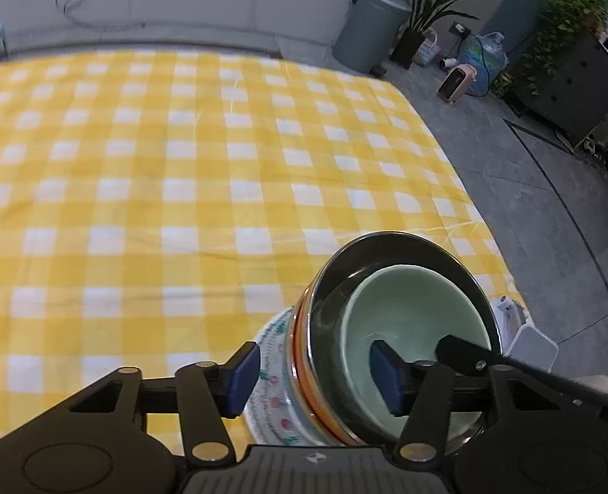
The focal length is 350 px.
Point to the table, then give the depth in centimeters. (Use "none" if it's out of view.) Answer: 123,184, 29.1 cm
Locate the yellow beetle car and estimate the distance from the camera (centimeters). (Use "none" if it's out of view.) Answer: none
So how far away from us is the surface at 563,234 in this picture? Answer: Approx. 144.0 cm.
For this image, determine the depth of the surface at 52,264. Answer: Approx. 22.9 cm.
